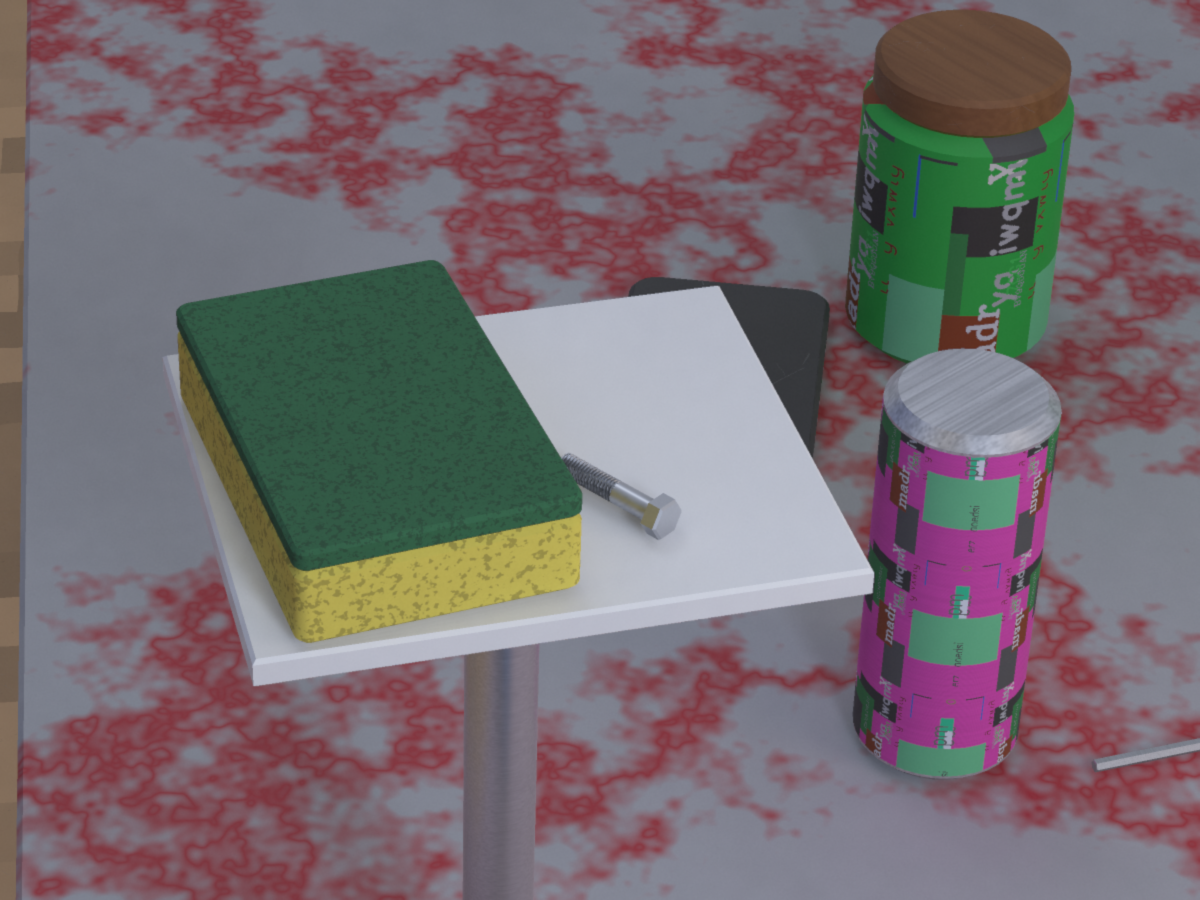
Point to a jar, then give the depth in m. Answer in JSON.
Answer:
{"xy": [959, 185], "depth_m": 1.189}

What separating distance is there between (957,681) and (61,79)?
545 millimetres

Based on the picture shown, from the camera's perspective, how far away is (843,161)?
1.36 meters

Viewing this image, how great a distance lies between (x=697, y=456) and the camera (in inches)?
32.69

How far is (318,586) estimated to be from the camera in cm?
75.6

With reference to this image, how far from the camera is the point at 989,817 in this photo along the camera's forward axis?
1046 mm

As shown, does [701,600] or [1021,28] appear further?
[1021,28]

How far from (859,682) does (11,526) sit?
145.9 cm

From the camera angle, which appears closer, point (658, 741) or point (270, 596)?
point (270, 596)

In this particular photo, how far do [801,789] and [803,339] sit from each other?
9.45 inches

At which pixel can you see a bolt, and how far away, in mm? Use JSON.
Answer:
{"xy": [627, 497], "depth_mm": 804}

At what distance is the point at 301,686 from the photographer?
1.09 metres

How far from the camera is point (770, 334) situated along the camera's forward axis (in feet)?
4.09

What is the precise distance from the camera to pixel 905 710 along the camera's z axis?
104.2 cm

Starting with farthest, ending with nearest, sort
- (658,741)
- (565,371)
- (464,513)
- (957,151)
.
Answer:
1. (957,151)
2. (658,741)
3. (565,371)
4. (464,513)

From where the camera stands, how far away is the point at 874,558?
102.7 centimetres

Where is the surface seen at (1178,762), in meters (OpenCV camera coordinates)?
(0.184, 0.100, 1.070)

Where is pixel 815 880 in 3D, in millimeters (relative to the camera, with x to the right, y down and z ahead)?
(66, 131, 1021)

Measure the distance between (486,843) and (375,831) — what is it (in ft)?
0.48
